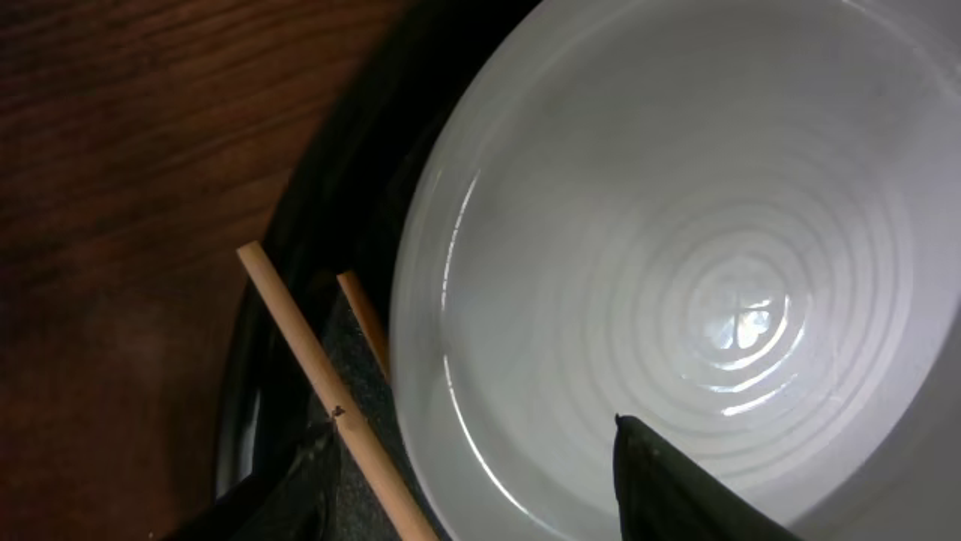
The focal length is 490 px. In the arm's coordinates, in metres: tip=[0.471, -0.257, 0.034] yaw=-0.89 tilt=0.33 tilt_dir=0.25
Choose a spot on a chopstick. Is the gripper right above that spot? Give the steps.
Chopstick: pixel (325, 398)
Where the gripper would land: (460, 385)
Offset right in the picture ≈ -0.030 m
Offset up in the picture ≈ 0.005 m (measured in the arm's xy plane; from this camera angle, the point appears below the landing spot)
Picture right, in the arm's axes = (cos(yaw), sin(yaw)) = (cos(-0.89), sin(-0.89)) = (0.629, -0.777)
Picture up, in the arm's axes = (-sin(yaw), cos(yaw)) = (0.777, 0.629)
Move = offset right × picture right + offset up × picture up = -0.030 × (0.629, -0.777) + 0.005 × (0.777, 0.629) = (-0.015, 0.026) m
New position = tip + move = (0.471, -0.257) + (-0.015, 0.026) = (0.456, -0.231) m
Length of the move = √((-0.015)² + 0.026²) = 0.030 m
Lined up (within 0.02 m)? 0.030 ≥ 0.02, so no
